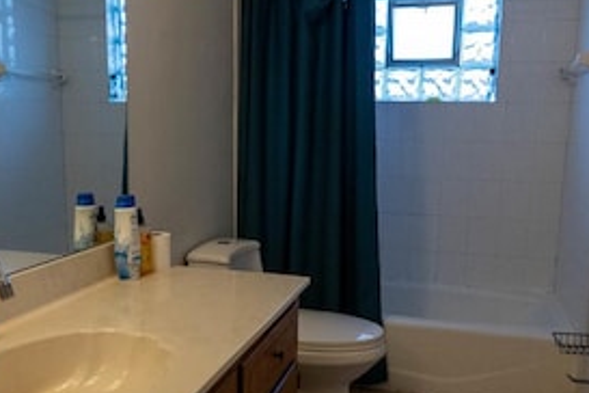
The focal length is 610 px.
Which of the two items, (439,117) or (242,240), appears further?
(439,117)

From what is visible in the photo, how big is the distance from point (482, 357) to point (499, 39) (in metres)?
1.63

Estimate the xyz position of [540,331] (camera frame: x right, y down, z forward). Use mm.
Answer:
(1079, 604, 2773)

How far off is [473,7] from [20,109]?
2.57 m

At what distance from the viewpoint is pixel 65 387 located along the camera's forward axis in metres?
1.25

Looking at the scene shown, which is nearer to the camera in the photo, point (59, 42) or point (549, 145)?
point (59, 42)

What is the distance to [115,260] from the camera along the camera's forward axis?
1.74 m

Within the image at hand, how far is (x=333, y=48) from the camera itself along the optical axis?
2.64m

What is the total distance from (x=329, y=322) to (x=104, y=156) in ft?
3.58

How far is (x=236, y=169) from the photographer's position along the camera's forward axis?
2.73 meters

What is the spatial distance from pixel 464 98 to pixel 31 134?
2.45 m

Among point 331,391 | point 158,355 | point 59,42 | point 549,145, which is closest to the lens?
point 158,355

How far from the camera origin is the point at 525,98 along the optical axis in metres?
3.27

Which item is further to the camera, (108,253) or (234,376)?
(108,253)

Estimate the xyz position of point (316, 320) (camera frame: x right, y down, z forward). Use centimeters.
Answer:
(7, 49, 236)

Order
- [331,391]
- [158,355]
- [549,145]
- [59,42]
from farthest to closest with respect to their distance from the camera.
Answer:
[549,145] > [331,391] > [59,42] > [158,355]

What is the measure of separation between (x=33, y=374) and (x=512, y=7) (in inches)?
116

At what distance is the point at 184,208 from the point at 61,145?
68cm

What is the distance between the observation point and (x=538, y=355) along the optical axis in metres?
2.66

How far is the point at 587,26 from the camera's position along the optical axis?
296cm

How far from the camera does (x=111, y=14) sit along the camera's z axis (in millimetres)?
1737

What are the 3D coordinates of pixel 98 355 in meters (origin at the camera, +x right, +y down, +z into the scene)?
(-0.44, 0.35, 1.30)

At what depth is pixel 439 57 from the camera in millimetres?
3395
